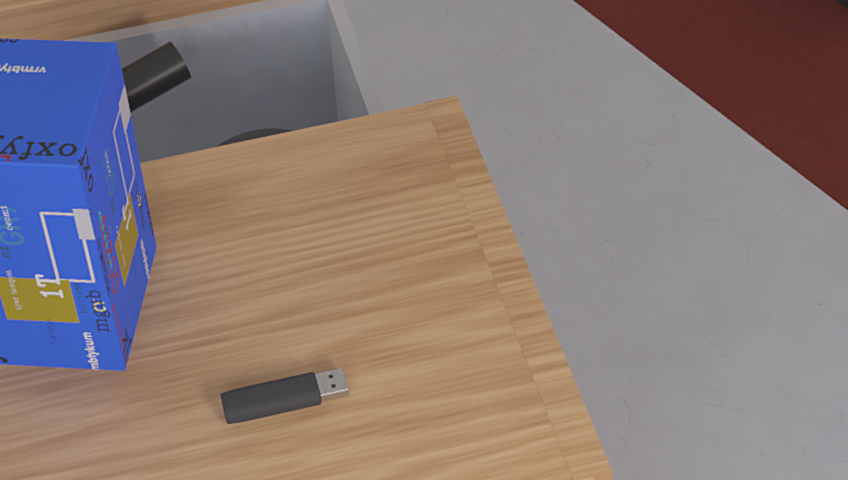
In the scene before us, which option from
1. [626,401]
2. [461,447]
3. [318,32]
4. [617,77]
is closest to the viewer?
[461,447]

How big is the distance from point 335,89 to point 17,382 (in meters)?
0.344

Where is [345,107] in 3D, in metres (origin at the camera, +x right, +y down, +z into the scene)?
(-0.044, -0.074, 1.101)

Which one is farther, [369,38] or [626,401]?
[369,38]

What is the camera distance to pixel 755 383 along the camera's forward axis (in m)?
1.279

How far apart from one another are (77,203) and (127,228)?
68mm

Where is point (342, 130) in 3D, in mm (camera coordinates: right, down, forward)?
(-39, -52, 939)

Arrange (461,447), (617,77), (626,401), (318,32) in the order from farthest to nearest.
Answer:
(617,77), (626,401), (318,32), (461,447)

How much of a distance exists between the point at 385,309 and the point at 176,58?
8.86 inches

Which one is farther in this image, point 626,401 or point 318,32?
point 626,401

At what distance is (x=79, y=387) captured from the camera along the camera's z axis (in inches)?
32.99

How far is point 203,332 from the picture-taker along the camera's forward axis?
2.810 feet

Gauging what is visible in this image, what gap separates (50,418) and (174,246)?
0.106 m

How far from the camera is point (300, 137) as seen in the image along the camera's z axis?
937 millimetres

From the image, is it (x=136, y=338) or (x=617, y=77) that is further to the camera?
(x=617, y=77)

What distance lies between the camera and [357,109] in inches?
41.48

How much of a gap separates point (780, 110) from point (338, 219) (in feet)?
6.352

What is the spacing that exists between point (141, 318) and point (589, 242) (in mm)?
560

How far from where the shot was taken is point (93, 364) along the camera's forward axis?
0.841 meters

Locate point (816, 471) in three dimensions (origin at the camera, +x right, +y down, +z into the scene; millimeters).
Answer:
(244, 144, 1230)

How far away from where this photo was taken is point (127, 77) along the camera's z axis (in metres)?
1.011

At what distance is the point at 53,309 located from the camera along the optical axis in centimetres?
81.7

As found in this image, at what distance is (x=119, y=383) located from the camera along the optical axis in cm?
83.9
